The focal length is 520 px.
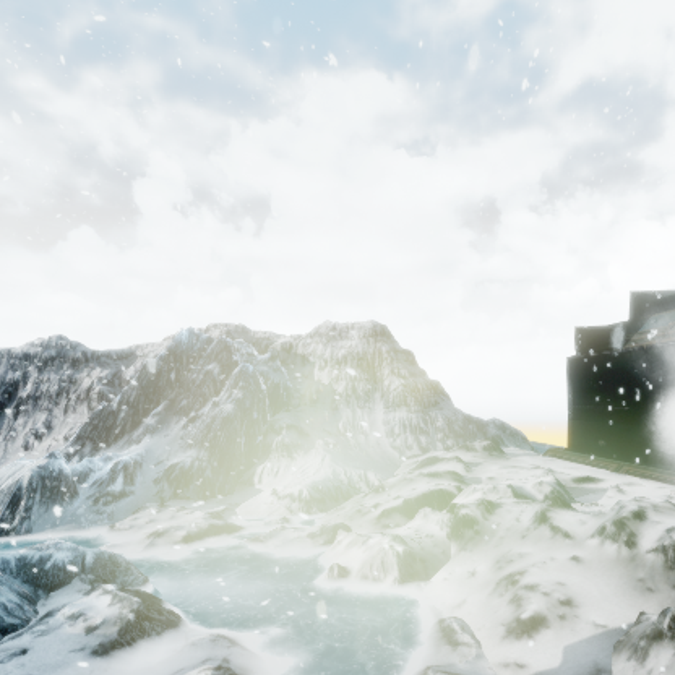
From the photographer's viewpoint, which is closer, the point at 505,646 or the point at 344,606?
the point at 505,646

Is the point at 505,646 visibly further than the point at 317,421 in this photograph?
No

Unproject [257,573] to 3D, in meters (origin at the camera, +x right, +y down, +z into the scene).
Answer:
(-1.32, 4.00, 8.41)

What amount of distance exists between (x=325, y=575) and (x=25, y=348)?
18.2 metres

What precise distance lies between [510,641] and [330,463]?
31.6 feet

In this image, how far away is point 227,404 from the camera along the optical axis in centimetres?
1623

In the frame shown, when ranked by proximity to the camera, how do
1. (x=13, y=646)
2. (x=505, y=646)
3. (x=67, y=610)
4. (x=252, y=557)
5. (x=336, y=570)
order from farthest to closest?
(x=252, y=557), (x=336, y=570), (x=67, y=610), (x=13, y=646), (x=505, y=646)

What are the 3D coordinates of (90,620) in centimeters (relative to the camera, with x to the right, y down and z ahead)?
(-279, 326, 584)

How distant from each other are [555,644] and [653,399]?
821 centimetres

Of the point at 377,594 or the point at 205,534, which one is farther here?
the point at 205,534

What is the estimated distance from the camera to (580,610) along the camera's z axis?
16.3 feet

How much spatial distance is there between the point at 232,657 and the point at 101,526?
7284mm

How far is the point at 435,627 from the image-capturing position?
5619 millimetres

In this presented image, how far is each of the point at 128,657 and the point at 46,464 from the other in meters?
7.88

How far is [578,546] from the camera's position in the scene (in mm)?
6159

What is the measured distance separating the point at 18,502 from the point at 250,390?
7054mm

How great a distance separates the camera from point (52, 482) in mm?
11744

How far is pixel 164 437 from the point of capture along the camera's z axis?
15533 millimetres

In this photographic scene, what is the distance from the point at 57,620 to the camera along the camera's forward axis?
5.91m

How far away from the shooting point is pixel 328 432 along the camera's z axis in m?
16.3

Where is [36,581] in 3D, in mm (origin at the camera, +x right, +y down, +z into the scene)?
(-3935, 3274, 6912)

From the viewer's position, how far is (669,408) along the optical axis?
10435 millimetres

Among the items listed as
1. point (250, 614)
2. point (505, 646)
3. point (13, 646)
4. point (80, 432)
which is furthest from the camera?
point (80, 432)
